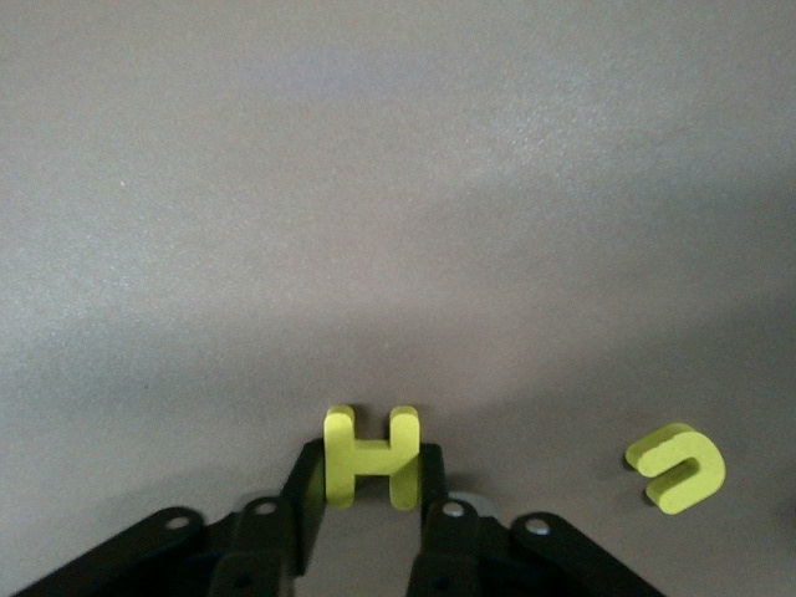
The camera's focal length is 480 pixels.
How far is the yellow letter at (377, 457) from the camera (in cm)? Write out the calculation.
True size ~ 2.8 cm
Endpoints: (324, 456), (417, 458)
Size in pixels = sqrt((417 - 324)**2 + (458 - 456)**2) = 93 px
Depth = focal length * true size / size in pixels = 480 * 2.8 / 93 = 14.5 cm
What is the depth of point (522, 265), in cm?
14.8
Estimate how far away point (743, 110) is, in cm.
14.3
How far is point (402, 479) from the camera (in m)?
0.148
